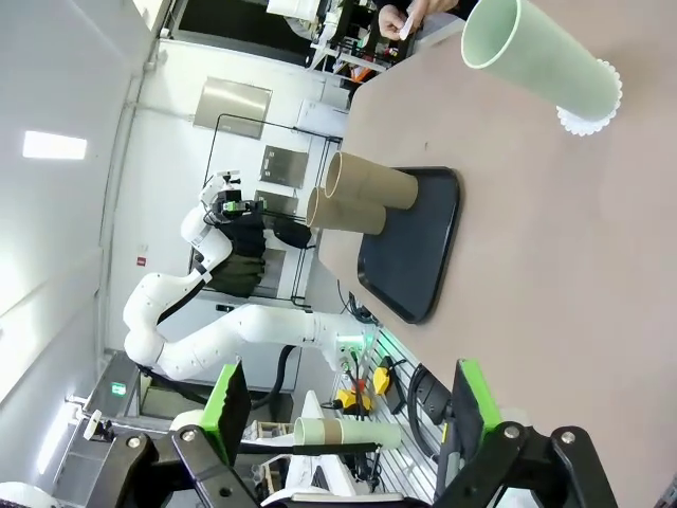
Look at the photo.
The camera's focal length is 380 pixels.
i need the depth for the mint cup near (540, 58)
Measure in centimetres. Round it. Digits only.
26
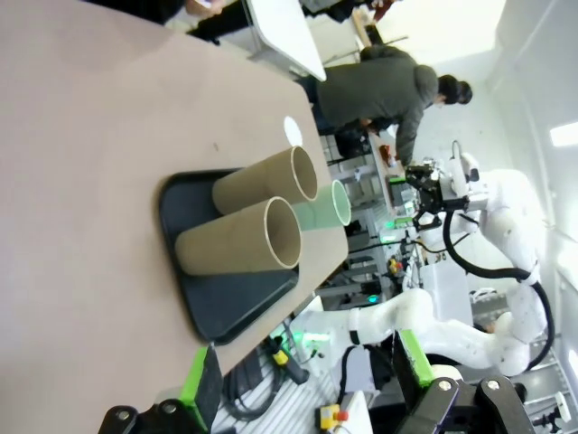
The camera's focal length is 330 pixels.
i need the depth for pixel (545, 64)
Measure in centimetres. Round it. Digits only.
247
